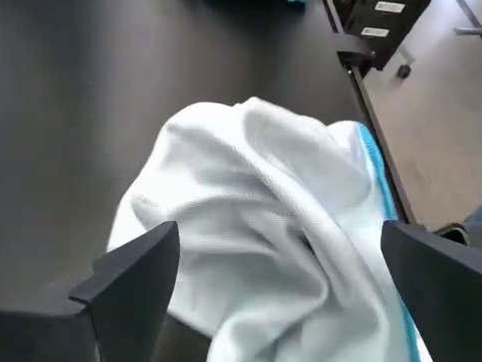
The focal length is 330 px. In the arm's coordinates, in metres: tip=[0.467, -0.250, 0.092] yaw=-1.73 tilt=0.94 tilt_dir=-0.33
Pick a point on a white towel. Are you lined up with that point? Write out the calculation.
White towel: at (259, 176)
Spot straight below the gripper: (265, 259)
Offset right in the image ≈ -0.010 m
Offset up in the image ≈ 0.016 m
Image right, in the arm's axes = (cos(yaw), sin(yaw)) = (cos(-1.73), sin(-1.73)) = (-0.159, -0.987)
Image up, in the arm's axes = (-sin(yaw), cos(yaw)) = (0.987, -0.159)
Move = offset right × image right + offset up × image up = -0.010 × (-0.159, -0.987) + 0.016 × (0.987, -0.159) = (0.017, 0.007) m
Goal = tip + move = (0.467, -0.250) + (0.017, 0.007) = (0.484, -0.243) m
Distance to move = √(0.017² + 0.007²) = 0.018 m
Lined up (within 0.02 m)? 0.018 < 0.02, so yes
